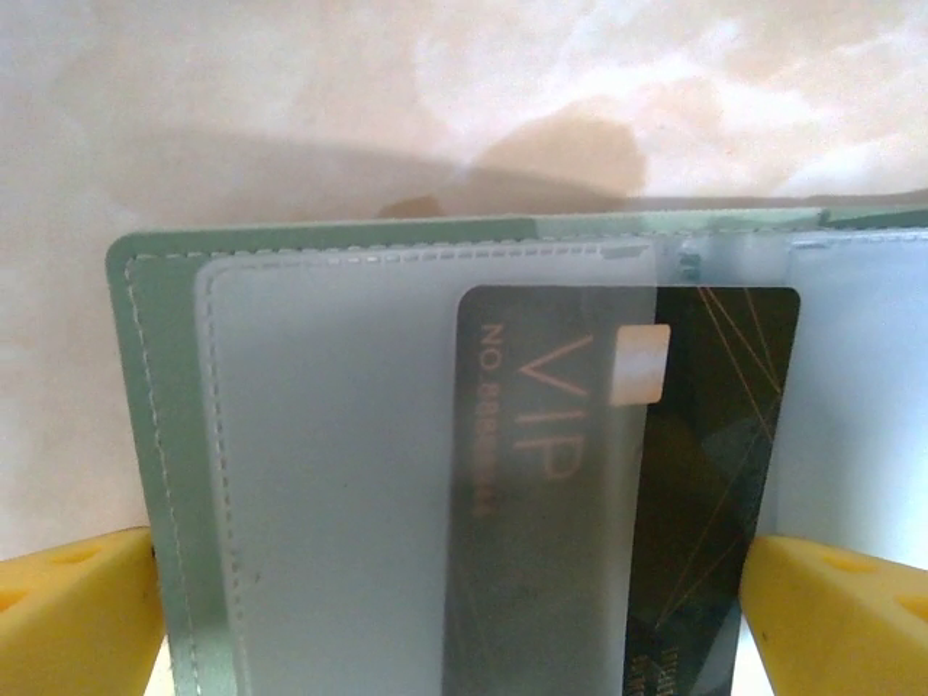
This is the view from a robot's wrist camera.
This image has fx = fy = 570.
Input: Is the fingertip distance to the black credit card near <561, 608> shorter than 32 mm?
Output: Yes.
